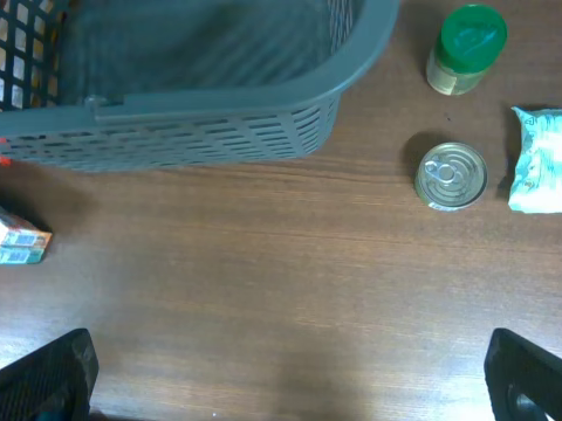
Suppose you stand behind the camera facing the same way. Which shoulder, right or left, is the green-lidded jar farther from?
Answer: left
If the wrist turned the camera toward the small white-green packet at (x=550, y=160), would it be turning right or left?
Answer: right
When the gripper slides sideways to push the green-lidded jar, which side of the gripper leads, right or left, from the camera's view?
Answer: right
